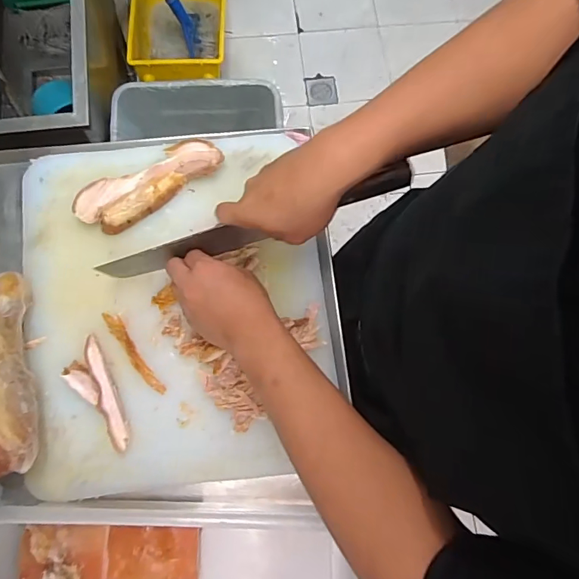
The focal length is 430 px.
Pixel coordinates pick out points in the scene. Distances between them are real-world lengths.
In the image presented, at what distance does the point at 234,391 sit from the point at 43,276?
0.831 ft

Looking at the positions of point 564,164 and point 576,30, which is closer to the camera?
point 564,164

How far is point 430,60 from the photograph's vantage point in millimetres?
330

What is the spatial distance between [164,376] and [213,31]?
123.1cm

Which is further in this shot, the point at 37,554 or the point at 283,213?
the point at 37,554

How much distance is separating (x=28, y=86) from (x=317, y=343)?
1.14 meters

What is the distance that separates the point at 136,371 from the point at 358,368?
0.24 m

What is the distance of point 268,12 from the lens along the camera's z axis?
1497mm

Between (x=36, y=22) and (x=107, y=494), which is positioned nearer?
(x=107, y=494)

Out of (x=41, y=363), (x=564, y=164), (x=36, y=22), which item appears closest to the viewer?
(x=564, y=164)

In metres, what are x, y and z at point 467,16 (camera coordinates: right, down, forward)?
(0.637, -0.988, 1.569)

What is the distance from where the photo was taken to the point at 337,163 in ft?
1.14

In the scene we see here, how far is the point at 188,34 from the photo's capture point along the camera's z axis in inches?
48.67

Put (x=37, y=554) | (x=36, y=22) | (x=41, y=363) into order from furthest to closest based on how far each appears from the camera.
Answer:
(x=36, y=22) → (x=41, y=363) → (x=37, y=554)

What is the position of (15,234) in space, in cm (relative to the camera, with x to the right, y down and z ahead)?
(-34.7, -6.9, 50.7)

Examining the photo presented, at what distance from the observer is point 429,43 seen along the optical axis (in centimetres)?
154.1

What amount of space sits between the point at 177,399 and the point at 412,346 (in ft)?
0.93

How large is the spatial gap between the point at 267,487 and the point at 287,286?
9.08 inches

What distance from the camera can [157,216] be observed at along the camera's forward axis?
0.50 m

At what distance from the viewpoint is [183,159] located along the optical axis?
1.634 ft

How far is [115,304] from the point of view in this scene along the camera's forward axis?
48.5 cm

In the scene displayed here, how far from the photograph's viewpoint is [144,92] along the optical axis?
0.95 metres

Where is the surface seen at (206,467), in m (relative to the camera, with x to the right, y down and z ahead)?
(-0.088, 0.185, 0.456)
